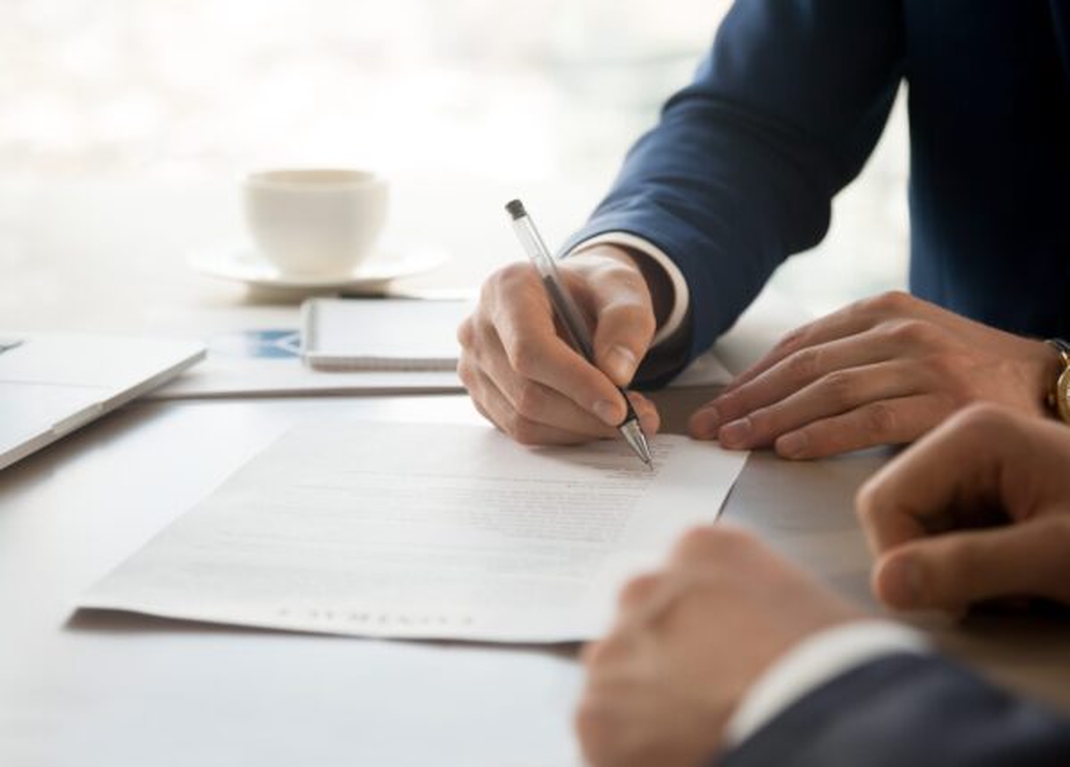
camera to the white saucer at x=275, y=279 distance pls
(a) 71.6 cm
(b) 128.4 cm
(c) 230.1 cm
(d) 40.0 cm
b
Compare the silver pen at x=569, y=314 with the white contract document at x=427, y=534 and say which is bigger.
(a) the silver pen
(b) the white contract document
b
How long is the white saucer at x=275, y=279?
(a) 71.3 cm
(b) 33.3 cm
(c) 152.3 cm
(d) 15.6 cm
d
